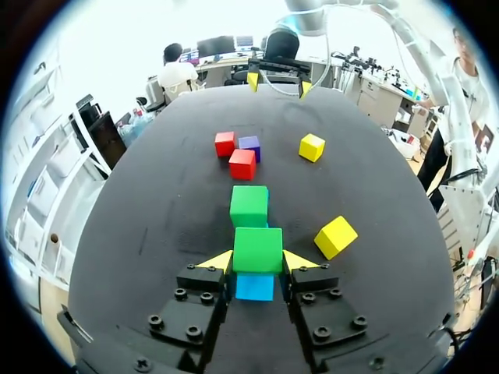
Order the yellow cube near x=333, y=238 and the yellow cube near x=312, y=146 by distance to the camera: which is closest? yellow cube near x=333, y=238
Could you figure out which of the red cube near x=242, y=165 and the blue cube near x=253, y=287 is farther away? red cube
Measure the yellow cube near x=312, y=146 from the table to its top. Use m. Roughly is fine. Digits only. 0.03
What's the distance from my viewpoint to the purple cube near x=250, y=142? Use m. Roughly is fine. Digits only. 0.24
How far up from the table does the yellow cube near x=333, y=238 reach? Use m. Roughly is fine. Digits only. 0.03
